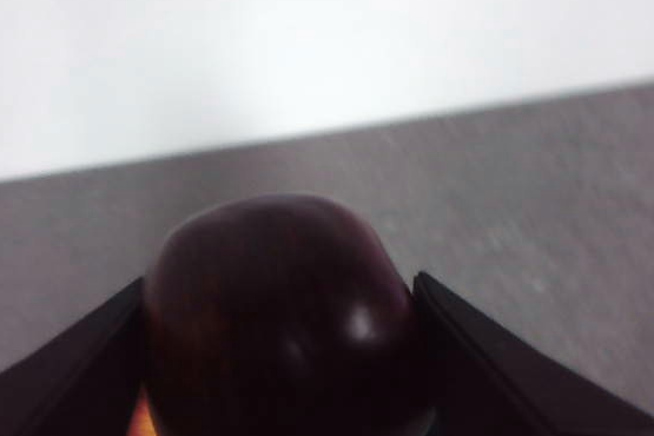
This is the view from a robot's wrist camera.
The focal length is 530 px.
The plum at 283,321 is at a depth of nine centimetres.
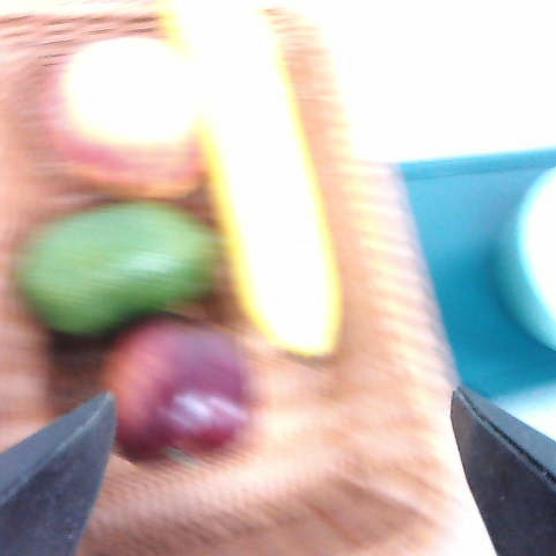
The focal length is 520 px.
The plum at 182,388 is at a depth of twenty centimetres.
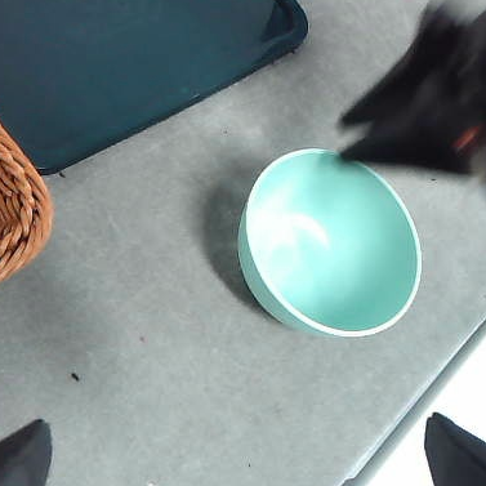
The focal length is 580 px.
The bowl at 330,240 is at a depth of forty-one centimetres.
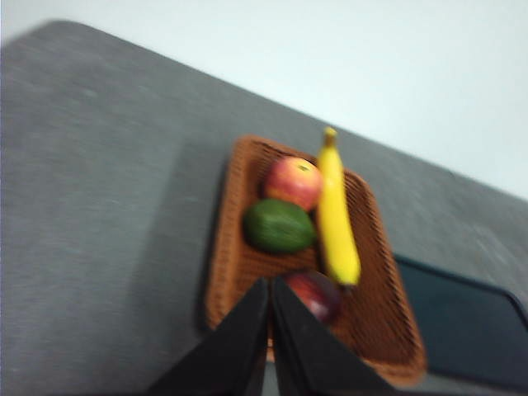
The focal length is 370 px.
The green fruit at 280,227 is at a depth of thirty-eight centimetres.
